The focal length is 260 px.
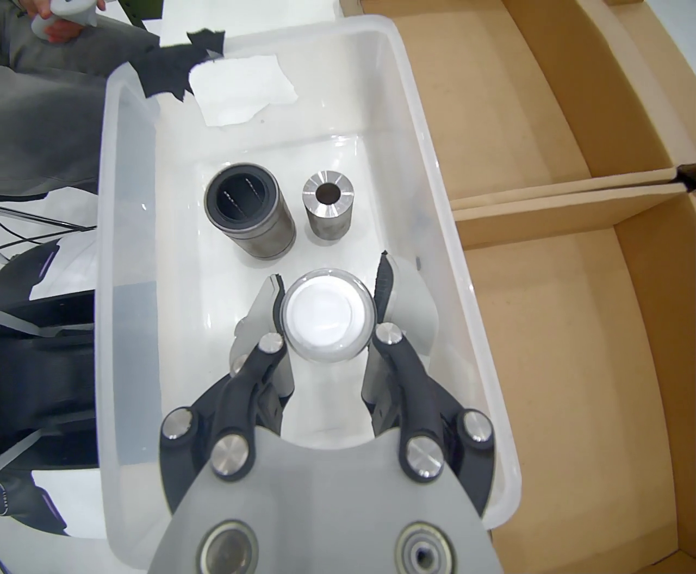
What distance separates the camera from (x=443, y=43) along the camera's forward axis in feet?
0.901

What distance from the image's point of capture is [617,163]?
0.212 meters

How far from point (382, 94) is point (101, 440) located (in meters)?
0.274

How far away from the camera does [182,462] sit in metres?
0.061

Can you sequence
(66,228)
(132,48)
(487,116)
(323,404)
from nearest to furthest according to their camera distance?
(323,404), (487,116), (132,48), (66,228)

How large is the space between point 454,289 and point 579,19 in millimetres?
315

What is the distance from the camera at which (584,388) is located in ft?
0.670

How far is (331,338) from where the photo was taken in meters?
0.101

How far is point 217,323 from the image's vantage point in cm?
22.4

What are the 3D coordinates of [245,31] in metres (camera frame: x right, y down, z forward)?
(-0.113, -0.290, 0.290)

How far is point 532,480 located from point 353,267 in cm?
22.6

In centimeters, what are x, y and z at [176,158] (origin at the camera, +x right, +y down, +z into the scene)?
(-16.0, -11.4, 24.7)

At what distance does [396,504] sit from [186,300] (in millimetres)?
233

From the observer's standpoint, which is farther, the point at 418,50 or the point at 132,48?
the point at 132,48

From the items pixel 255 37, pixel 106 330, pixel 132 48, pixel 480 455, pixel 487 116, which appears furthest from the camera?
pixel 132 48

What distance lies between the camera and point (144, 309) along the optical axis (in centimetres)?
16.6

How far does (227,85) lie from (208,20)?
217 mm

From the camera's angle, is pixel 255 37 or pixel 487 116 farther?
pixel 487 116

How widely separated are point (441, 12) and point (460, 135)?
17.6 centimetres

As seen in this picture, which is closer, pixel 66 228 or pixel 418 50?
pixel 418 50

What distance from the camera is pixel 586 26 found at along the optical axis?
207 mm

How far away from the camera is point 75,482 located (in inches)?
15.45

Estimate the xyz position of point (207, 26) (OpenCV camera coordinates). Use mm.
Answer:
(-161, -305, 293)
